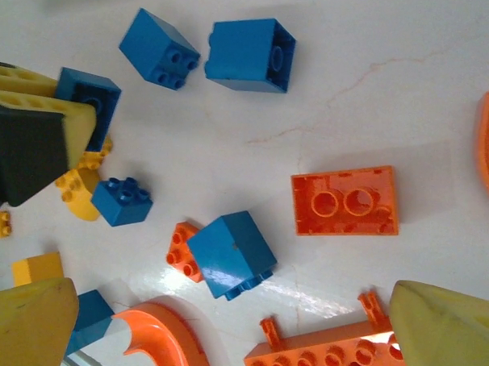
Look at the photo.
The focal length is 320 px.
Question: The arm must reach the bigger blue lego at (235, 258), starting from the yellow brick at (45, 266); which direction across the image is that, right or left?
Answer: Right

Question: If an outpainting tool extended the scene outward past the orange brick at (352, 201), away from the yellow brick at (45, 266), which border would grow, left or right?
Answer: Right

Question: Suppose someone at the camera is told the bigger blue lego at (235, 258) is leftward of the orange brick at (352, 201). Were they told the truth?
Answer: Yes

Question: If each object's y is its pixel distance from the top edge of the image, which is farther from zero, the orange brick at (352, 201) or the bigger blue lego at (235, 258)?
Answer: The bigger blue lego

